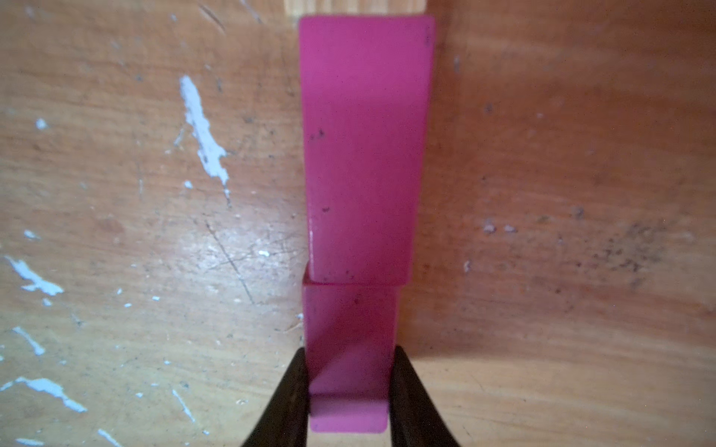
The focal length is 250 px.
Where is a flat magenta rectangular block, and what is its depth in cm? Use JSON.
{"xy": [349, 340], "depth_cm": 7.7}
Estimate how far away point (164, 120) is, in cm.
7.3
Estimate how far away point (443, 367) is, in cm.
9.9
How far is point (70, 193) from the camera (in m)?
0.08
